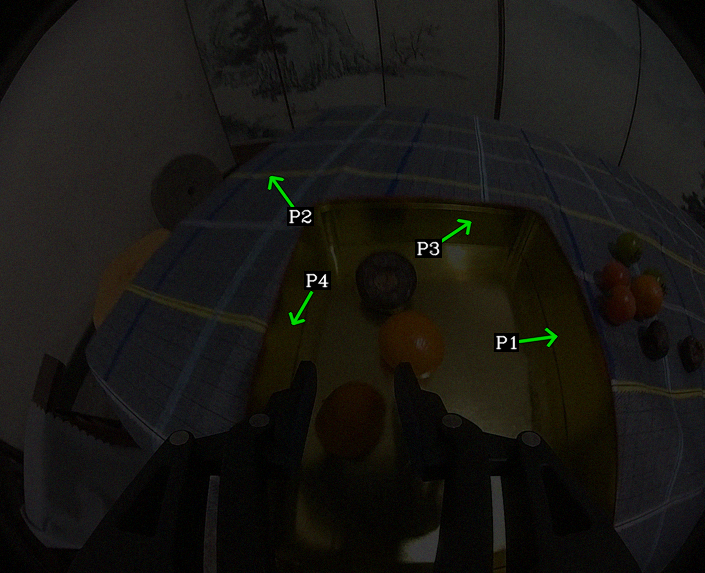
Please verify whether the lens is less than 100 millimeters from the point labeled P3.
no

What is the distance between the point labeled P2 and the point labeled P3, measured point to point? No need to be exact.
About 262 millimeters apart.

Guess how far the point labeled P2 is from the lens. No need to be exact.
325 millimeters, roughly.

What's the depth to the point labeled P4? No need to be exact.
About 161 millimeters.

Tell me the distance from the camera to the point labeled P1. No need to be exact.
Looks like 146 millimeters.

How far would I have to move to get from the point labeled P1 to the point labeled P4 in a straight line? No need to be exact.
Just about 174 millimeters.

